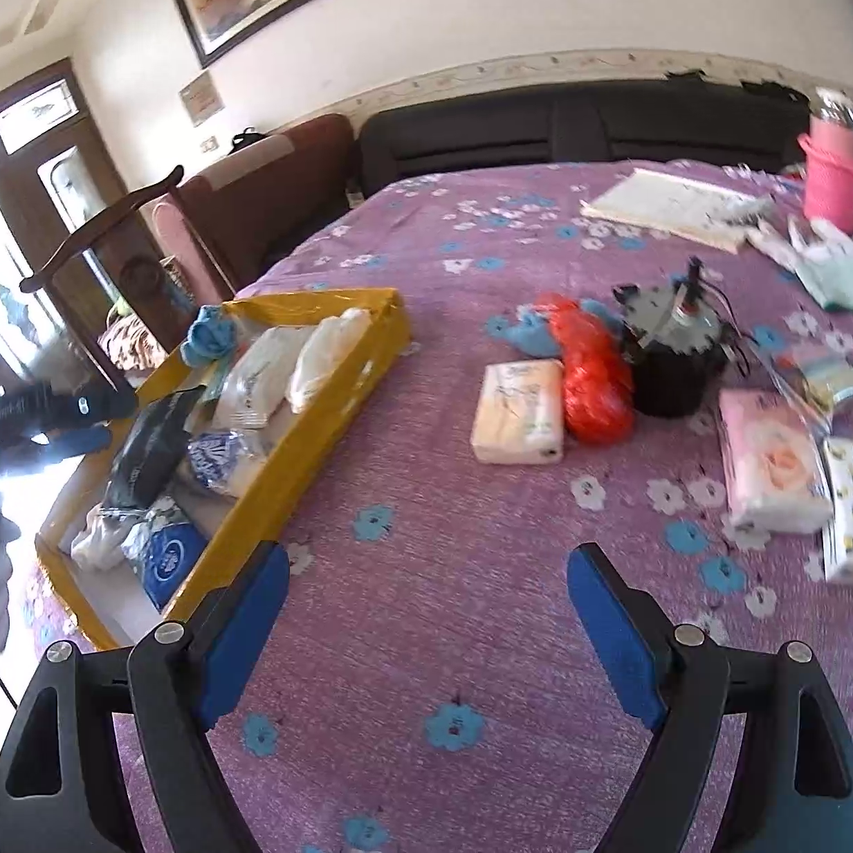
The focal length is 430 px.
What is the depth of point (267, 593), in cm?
9.5
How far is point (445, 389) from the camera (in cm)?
28.1
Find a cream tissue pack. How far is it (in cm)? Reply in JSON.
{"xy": [520, 414], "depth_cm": 22.3}
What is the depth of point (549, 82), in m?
1.131
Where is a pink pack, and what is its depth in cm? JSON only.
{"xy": [777, 489], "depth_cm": 14.1}
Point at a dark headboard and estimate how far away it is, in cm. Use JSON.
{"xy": [681, 117], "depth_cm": 89.8}
